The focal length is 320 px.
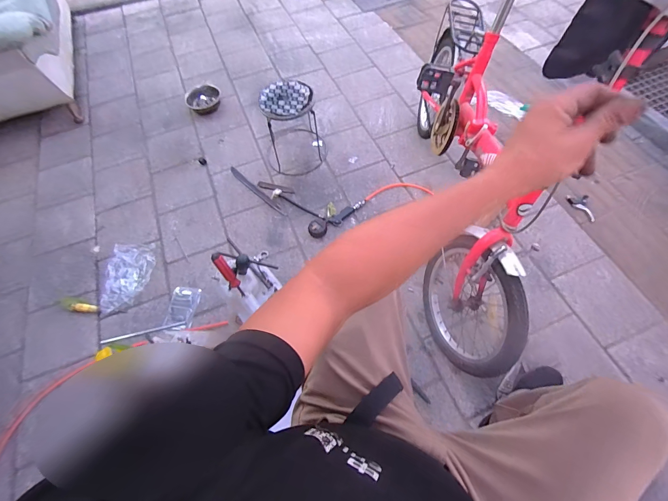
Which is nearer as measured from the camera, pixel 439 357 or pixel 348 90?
pixel 439 357

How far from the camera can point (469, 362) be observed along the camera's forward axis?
880 millimetres

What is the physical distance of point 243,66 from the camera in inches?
69.74

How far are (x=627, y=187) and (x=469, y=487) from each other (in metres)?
1.358

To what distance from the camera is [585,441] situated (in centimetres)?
44.8

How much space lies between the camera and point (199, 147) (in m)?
1.528

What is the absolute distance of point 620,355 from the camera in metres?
0.991

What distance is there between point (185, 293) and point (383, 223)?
1020 mm

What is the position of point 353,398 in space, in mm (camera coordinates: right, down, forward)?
(32, 244, 526)

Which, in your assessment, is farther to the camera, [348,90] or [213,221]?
[348,90]

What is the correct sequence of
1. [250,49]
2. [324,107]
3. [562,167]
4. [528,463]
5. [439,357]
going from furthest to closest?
[250,49] → [324,107] → [439,357] → [528,463] → [562,167]

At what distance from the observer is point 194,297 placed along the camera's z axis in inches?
44.79

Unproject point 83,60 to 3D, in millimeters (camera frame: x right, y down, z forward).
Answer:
(-1479, -1123, 1893)

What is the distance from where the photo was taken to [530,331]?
3.387 feet

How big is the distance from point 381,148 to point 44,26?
1.742m

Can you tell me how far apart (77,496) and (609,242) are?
5.194 feet

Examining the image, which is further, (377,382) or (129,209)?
(129,209)

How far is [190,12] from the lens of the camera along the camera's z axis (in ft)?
6.806

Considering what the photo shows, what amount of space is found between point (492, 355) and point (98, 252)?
55.65 inches

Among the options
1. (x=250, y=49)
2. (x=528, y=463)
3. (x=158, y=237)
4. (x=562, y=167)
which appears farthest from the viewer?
(x=250, y=49)

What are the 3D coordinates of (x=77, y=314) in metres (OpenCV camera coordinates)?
(-0.903, 0.224, 1.128)

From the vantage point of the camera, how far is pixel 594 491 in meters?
0.430

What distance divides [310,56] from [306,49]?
7.0 cm
